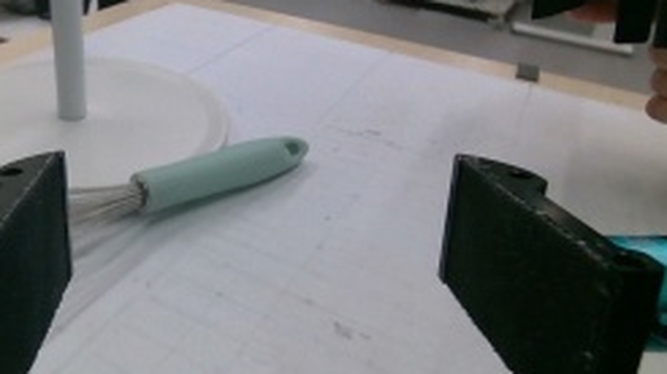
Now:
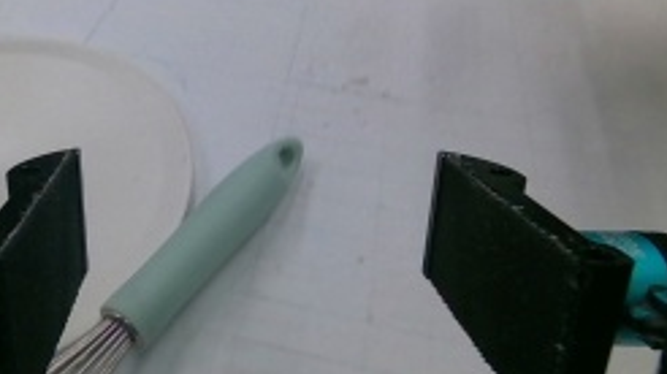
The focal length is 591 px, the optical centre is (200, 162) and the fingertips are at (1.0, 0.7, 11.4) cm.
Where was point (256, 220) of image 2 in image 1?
[259, 177]
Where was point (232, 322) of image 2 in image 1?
[217, 226]
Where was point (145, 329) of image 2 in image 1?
[155, 197]
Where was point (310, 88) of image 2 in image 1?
[333, 128]
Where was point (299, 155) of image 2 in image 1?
[304, 152]
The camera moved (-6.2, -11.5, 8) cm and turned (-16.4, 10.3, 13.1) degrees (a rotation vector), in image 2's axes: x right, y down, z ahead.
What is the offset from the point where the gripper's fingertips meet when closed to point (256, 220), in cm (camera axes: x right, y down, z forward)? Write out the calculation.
Match in image 1: (259, 177)
Lens distortion: small
Corrected for the turn = (259, 177) rotated by (16.4, -10.3, -13.1) degrees = (135, 3)
Parallax in y = 3 - 220 = -217 px
Pixels from centre = 3 - 162 = -159 px
Depth = (focal length × move down - pixels from centre × move ahead) / parallax = (591 × (-11.5) - (-159) × 8) / (-217) = (-6796.5 - (-1272)) / (-217) = -5524.5 / (-217) = 25.5 cm
Right of the camera = (x - centre x) × depth / focal length = (256 - 200) × 25.5 / 591 = 2.4 cm
Down from the camera = (y - centre y) × depth / focal length = (220 - 162) × 25.5 / 591 = 2.5 cm
From the fingertips = (right, down, depth) - fingertips = (2.4, 2.5, 25.5) - (1.0, 0.7, 11.4) = (1.4, 1.8, 14.1) cm
Between the fingers? no
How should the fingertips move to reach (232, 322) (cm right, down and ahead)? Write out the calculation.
Match in image 1: (217, 226)
Lens distortion: small
Corrected for the turn = (217, 226) rotated by (16.4, -10.3, -13.1) degrees = (105, 63)
Parallax in y = 63 - 322 = -259 px
Pixels from centre = 63 - 162 = -99 px
Depth = (focal length × move down - pixels from centre × move ahead) / parallax = (591 × (-11.5) - (-99) × 8) / (-259) = (-6796.5 - (-792)) / (-259) = -6004.5 / (-259) = 23.2 cm
Right of the camera = (x - centre x) × depth / focal length = (232 - 200) × 23.2 / 591 = 1.3 cm
Down from the camera = (y - centre y) × depth / focal length = (322 - 162) × 23.2 / 591 = 6.3 cm
From the fingertips = (right, down, depth) - fingertips = (1.3, 6.3, 23.2) - (1.0, 0.7, 11.4) = (0.3, 5.6, 11.8) cm
Between the fingers? no
